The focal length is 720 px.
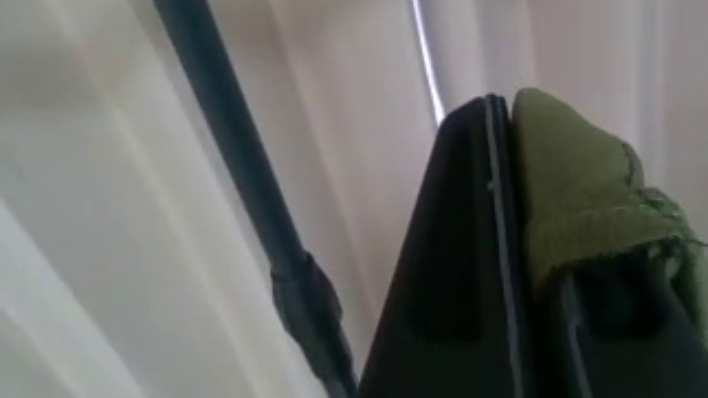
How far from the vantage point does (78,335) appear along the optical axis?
0.809 meters

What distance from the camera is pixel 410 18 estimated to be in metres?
0.600

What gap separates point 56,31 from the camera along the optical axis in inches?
22.99

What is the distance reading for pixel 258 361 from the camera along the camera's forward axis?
2.915 ft

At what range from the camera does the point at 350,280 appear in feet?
2.817

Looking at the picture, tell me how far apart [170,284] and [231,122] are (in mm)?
524

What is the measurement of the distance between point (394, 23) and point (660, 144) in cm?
37.3

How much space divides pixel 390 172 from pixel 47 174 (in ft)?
1.020

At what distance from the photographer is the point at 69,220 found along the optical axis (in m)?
0.704

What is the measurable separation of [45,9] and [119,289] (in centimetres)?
31.1

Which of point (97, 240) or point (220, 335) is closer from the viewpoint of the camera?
point (97, 240)

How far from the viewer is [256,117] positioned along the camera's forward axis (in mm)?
675

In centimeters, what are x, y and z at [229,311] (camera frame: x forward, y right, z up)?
(82.5, -13.4, -12.1)

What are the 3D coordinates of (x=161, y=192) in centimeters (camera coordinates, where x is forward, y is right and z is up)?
(70.6, -17.8, 0.8)

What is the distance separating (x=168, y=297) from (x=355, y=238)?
20.8 cm

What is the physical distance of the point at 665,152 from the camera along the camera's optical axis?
0.791m

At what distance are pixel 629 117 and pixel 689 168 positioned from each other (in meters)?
0.167

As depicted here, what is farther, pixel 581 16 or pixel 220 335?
pixel 220 335

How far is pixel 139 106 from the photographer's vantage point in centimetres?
62.9

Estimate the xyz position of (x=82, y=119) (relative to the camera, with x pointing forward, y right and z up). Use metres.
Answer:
(0.644, -0.229, 0.070)
